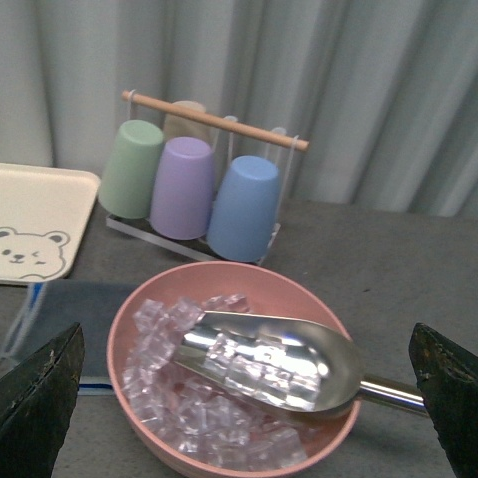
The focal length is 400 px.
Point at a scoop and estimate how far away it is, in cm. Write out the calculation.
Pixel: (296, 365)
Opposite edges: (297, 413), (308, 320)
Size in pixels = √((308 - 297)² + (413 - 320)²) = 94 px
Actual size ≈ 7.6 cm
Depth = focal length · actual size / size in pixels = 400 · 7.6 / 94 = 32.3 cm
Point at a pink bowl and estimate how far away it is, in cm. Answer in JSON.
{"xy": [273, 294], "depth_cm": 39.1}
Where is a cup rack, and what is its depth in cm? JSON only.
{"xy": [198, 250], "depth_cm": 56.3}
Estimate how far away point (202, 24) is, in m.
0.553
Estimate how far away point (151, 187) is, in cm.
48.6
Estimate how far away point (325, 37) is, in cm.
58.0
